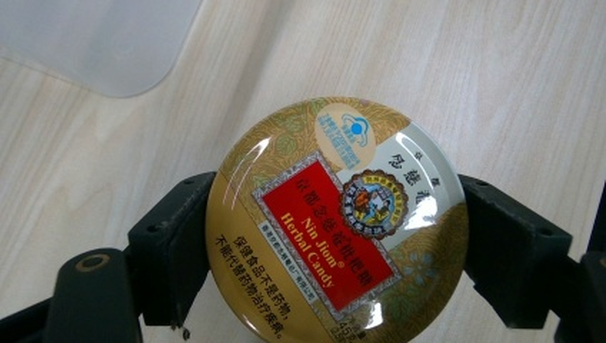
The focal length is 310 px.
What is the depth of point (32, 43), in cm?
16.0
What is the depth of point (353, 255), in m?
0.08
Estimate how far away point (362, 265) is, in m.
0.07
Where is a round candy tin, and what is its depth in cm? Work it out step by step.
Position in the image: (338, 210)
Endpoints: (207, 219), (466, 219)
Size in pixels = 466 - 207 = 259 px
Physical size ≈ 6.6 cm
Depth = focal length × physical size / size in pixels = 310 × 6.6 / 259 = 7.9 cm
